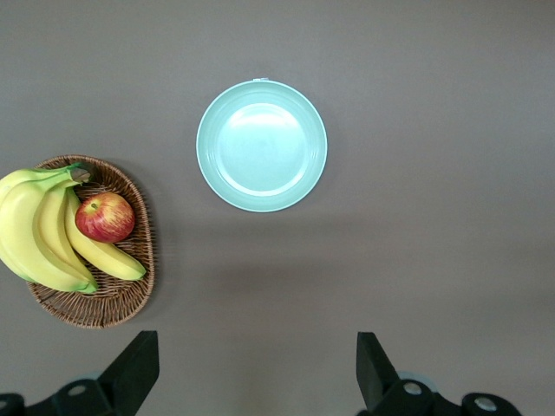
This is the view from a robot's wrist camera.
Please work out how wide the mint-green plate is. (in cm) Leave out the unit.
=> 19.7
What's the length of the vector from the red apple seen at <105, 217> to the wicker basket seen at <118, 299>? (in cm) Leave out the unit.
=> 16.7
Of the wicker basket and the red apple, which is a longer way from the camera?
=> wicker basket
